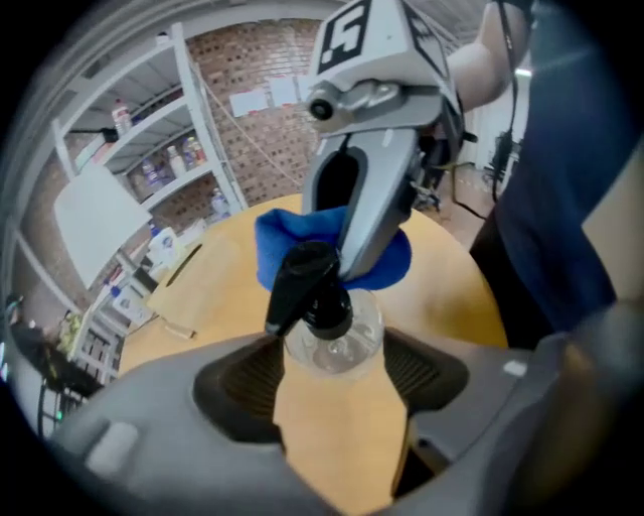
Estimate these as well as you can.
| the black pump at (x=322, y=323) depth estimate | 0.080 m |
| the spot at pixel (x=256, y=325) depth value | 0.225 m |
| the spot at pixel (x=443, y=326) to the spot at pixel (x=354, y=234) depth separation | 0.068 m |
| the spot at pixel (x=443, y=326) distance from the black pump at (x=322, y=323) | 0.190 m |
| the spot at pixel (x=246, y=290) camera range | 0.282 m |
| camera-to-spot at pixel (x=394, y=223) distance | 0.099 m |
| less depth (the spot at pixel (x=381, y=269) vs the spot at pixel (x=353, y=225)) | the spot at pixel (x=353, y=225) |
